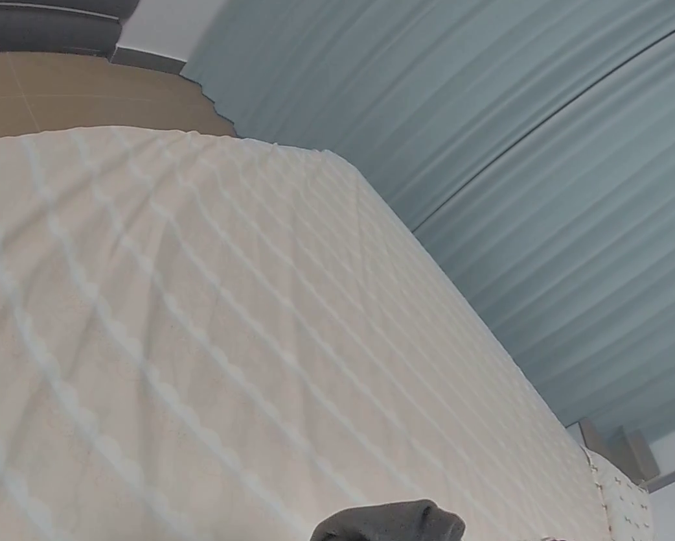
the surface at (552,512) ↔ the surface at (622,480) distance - 74.2 cm
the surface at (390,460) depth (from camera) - 40.6 cm
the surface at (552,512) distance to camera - 57.1 cm
